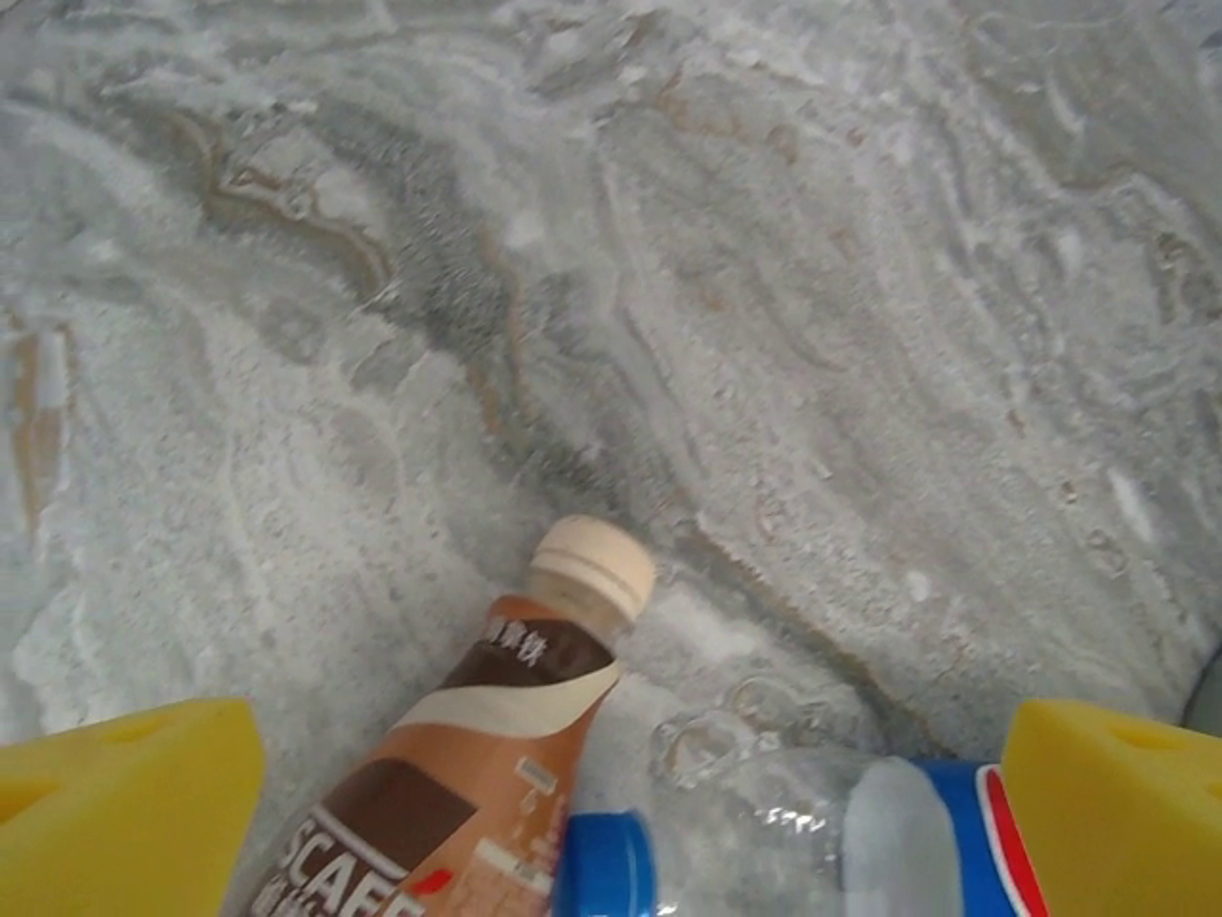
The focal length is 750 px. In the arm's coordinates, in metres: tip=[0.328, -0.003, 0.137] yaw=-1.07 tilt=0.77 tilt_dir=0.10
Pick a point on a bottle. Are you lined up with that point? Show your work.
Bottle: at (443, 822)
Where the gripper would land if lowered straight down: (501, 700)
Gap right in the image ≈ -0.013 m
Gap up in the image ≈ -0.022 m
Image right, in the arm's axes = (cos(yaw), sin(yaw)) = (cos(-1.07), sin(-1.07)) = (0.480, -0.877)
Image up, in the arm's axes = (-sin(yaw), cos(yaw)) = (0.877, 0.480)
Move = gap right × image right + gap up × image up = -0.013 × (0.480, -0.877) + (-0.022) × (0.877, 0.480) = (-0.026, 0.001) m
New position = tip + move = (0.328, -0.003) + (-0.026, 0.001) = (0.302, -0.002) m
Length of the move = √((-0.026)² + 0.001²) = 0.026 m
Lined up (within 0.02 m)? 0.026 ≥ 0.02, so no
